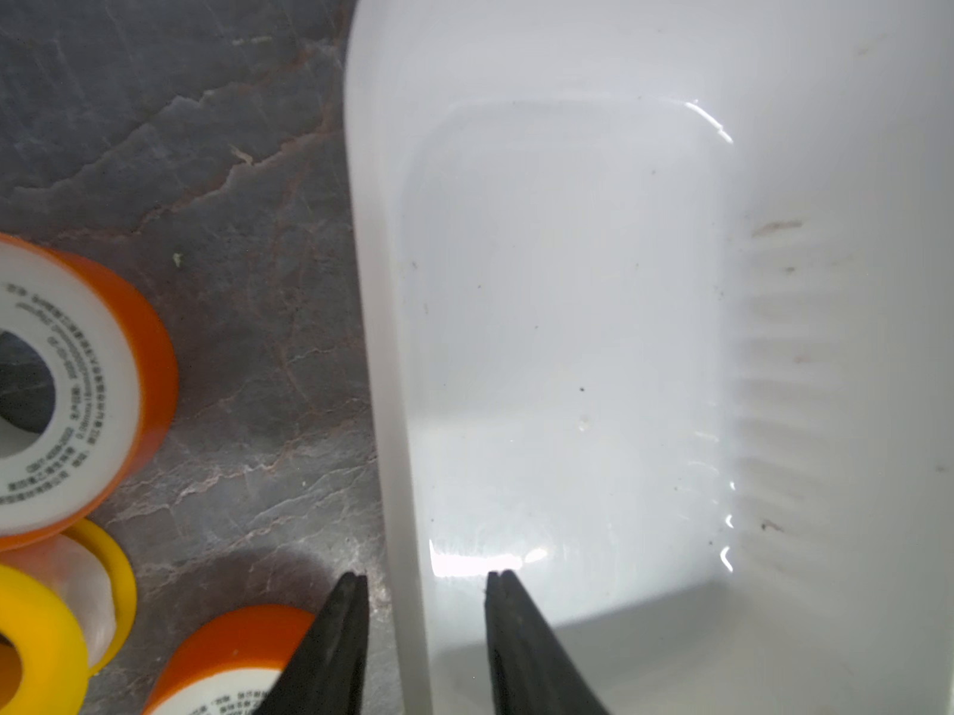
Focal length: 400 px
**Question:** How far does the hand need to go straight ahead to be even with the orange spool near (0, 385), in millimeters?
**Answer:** 35 millimeters

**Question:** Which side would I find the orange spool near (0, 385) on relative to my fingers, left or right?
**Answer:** Left

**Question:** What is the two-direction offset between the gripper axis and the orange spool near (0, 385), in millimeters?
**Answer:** 119 millimeters to the left, 32 millimeters up

